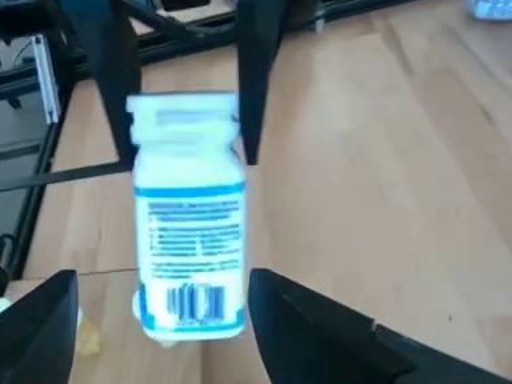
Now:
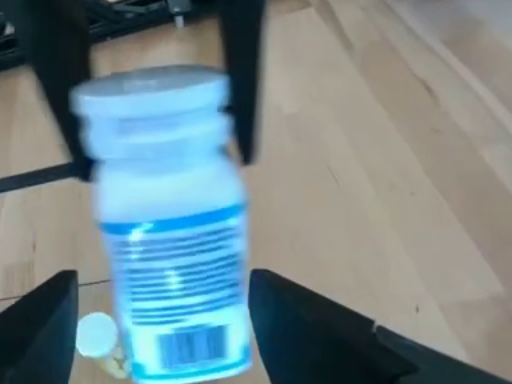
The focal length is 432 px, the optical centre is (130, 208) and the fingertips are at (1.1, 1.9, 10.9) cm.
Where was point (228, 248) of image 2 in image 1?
[231, 218]
